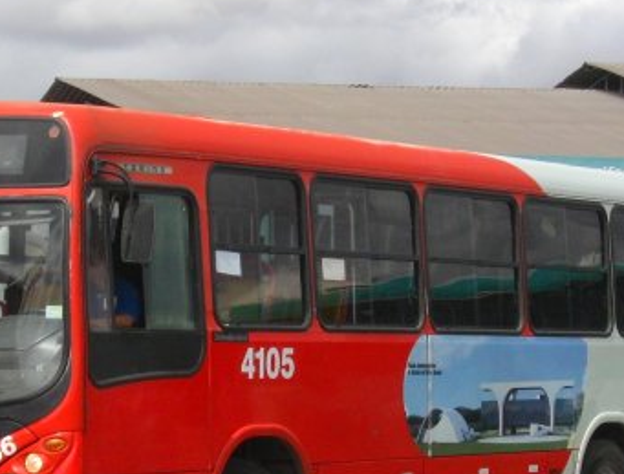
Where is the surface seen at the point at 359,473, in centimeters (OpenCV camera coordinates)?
(30, 151, 1335)

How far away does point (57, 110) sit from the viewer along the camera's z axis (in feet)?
37.9

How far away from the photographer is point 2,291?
11333 millimetres

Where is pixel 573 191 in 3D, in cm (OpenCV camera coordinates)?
(199, -35, 1597)

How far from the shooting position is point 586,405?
51.9 feet

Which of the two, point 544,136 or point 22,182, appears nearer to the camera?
point 22,182

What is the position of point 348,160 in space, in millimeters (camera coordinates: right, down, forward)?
(237, -499, 13596)

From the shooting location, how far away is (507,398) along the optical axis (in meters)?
14.9

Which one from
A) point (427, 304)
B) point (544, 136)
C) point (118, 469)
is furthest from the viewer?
point (544, 136)

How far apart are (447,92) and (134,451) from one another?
35.5 m

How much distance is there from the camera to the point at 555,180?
1582 cm

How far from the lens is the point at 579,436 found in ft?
51.6

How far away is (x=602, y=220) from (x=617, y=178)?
57cm

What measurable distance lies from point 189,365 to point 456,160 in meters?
3.54

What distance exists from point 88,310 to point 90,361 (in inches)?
10.9

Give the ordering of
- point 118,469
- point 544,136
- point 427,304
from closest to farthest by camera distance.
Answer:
point 118,469, point 427,304, point 544,136

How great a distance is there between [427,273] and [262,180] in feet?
5.97

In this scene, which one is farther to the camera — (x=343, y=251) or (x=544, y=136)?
(x=544, y=136)

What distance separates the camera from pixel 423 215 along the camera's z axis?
46.7 feet

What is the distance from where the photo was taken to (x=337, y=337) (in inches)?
520

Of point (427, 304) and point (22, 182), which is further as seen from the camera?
point (427, 304)

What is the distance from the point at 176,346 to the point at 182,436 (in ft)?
1.67

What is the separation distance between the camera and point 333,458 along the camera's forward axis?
43.1ft
